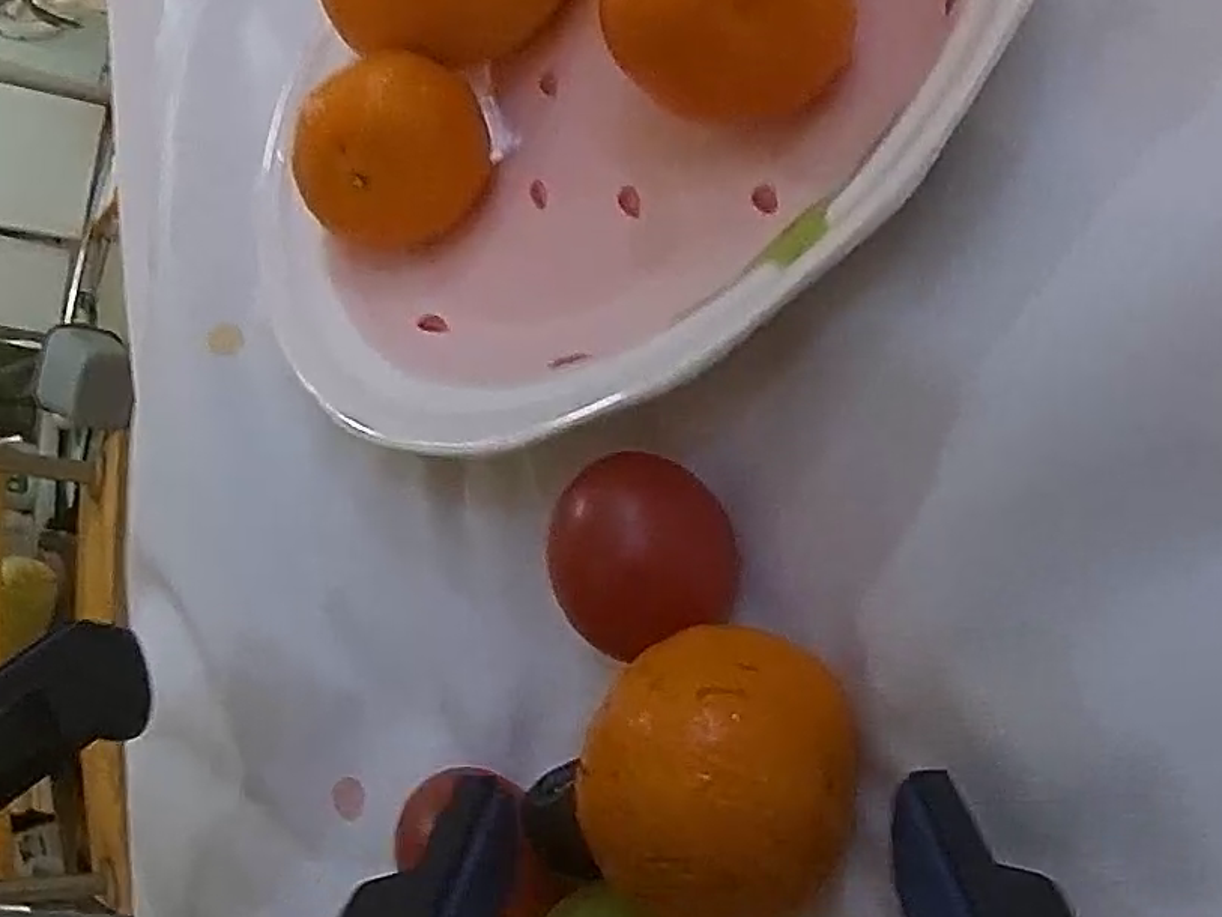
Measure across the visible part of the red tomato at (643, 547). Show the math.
Actual size ≈ 3.0 cm
Opposite edges: (550, 587), (728, 512)
Size in the image = √((728 - 550)² + (587 - 512)²) = 193 px
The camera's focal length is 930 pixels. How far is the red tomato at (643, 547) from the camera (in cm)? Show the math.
Distance from the camera = focal length · actual size / size in the image = 930 · 3.0 / 193 = 14.5 cm
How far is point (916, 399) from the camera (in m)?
0.125
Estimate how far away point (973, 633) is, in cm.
12.1
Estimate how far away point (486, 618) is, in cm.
17.8
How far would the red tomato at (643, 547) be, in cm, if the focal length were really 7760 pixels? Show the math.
Distance from the camera = focal length · actual size / size in the image = 7760 · 3.0 / 193 = 120.6 cm
